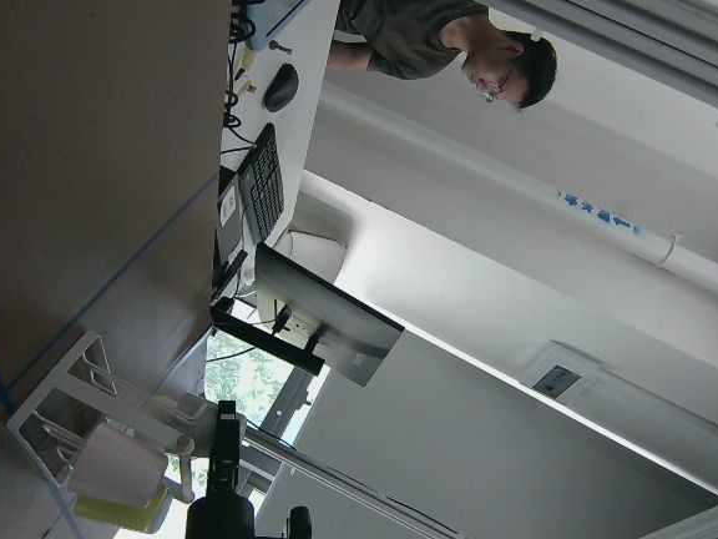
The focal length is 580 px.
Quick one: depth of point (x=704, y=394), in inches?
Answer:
That's 97 inches.
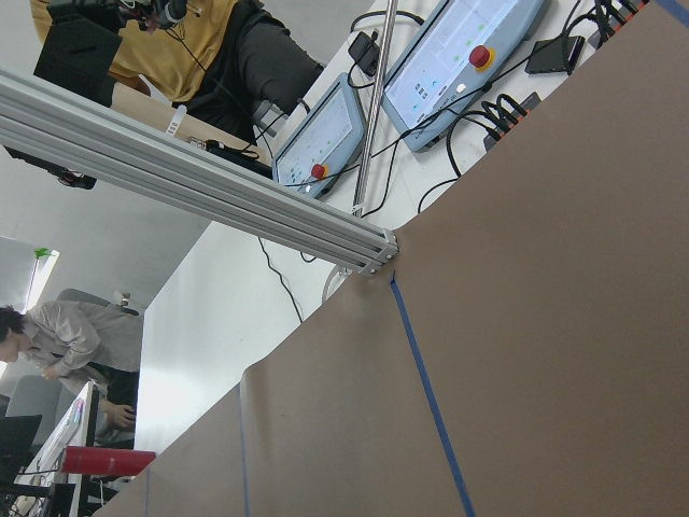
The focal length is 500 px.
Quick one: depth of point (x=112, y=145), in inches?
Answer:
That's 18 inches.
